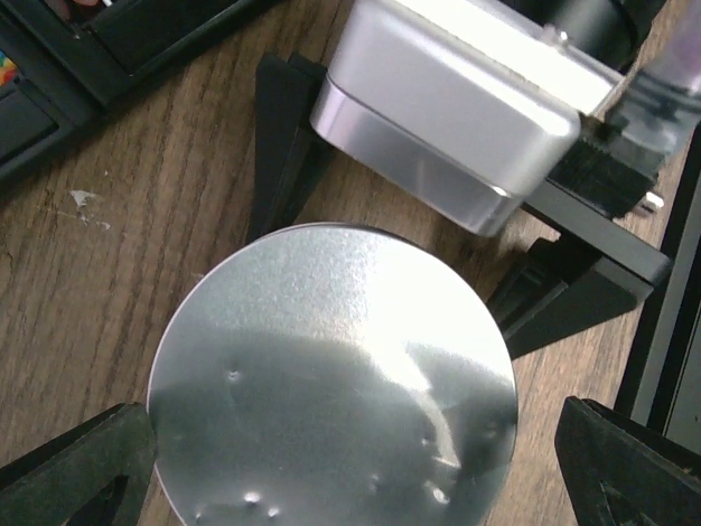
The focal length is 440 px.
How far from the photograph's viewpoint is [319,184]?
0.199 m

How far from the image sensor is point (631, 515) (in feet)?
0.253

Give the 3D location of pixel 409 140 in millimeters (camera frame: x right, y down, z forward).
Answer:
(10, -20, 73)

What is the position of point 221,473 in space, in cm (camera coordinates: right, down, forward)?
(-2.9, 4.7, 9.7)

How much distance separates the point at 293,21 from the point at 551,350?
0.630 feet

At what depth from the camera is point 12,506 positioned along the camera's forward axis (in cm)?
5.8

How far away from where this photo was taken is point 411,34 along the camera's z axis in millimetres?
66

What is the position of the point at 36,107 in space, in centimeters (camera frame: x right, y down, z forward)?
(-11.2, -5.5, 15.6)

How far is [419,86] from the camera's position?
0.226ft

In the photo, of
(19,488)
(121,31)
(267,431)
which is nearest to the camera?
(19,488)

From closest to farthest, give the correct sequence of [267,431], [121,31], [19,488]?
[19,488] < [267,431] < [121,31]

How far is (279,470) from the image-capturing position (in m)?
0.098

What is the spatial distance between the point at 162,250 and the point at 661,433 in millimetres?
245

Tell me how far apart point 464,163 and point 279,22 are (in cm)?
16.6

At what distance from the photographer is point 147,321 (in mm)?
195

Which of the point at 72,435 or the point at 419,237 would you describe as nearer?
the point at 72,435

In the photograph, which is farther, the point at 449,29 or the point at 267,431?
the point at 267,431

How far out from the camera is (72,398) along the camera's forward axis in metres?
0.194

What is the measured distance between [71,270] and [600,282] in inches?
8.24

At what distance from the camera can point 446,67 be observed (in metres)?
0.066

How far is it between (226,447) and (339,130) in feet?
0.236

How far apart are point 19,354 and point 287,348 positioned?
16.7 centimetres

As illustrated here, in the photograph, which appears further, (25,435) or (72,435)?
(25,435)
